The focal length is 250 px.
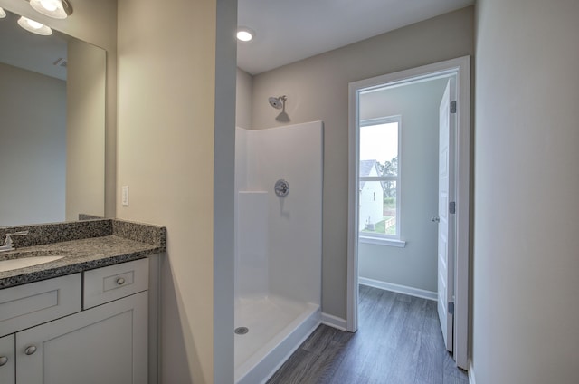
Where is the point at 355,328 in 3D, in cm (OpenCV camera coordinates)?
(57, 117, 217)

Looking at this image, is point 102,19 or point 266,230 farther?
point 266,230

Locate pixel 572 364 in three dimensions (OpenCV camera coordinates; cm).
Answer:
(56, 34, 50)

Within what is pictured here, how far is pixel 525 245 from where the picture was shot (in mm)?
750

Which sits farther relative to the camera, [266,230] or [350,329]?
[266,230]

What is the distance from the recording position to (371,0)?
1.66m

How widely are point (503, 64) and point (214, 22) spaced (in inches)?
47.2

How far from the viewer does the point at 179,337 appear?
1253mm

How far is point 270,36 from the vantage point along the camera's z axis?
206cm

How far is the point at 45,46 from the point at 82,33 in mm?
205

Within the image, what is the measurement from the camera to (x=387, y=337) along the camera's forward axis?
6.81ft

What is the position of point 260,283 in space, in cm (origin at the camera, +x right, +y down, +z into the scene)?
(-31, 96, 263)

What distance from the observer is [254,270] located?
263cm

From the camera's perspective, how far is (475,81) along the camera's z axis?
1.63 metres

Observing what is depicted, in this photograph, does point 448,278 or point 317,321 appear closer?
point 448,278

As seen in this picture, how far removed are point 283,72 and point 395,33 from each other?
1063 mm

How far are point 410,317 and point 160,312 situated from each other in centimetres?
219

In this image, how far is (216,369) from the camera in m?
1.15

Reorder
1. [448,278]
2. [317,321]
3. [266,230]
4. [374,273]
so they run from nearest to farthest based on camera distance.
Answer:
[448,278] → [317,321] → [266,230] → [374,273]

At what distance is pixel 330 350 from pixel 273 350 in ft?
1.60

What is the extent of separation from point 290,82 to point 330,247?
64.5 inches

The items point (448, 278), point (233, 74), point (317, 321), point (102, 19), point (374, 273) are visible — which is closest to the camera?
point (233, 74)

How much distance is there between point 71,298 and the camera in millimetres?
1020
